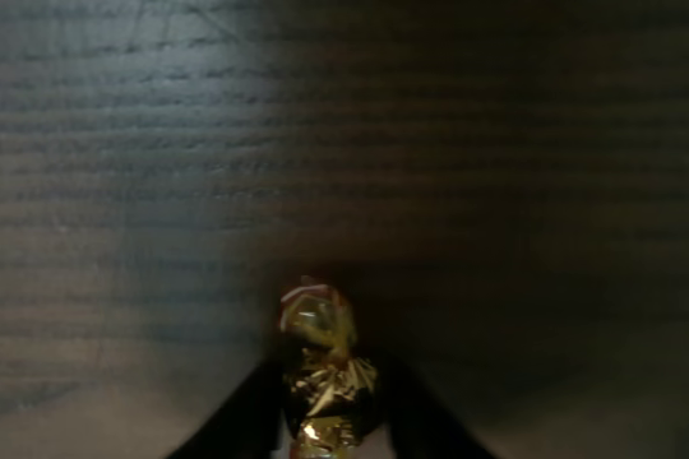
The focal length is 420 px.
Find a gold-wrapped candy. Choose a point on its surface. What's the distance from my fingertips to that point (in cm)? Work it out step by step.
Where the fingertips would meet: pixel (341, 361), depth: about 9.9 cm
Gold-wrapped candy: pixel (332, 376), depth: about 8.0 cm
Ahead = object depth - fingertip depth = 8.0 - 9.9 = -1.9 cm
Right of the fingertips: about -0.2 cm
Down from the fingertips: about -0.3 cm
Distance = sqrt(ahead^2 + right^2 + down^2) = sqrt((-1.9)^2 + (-0.2)^2 + (-0.3)^2) = 1.9 cm
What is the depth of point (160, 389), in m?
0.098
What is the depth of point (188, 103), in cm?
7.2
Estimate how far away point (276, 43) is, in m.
0.067
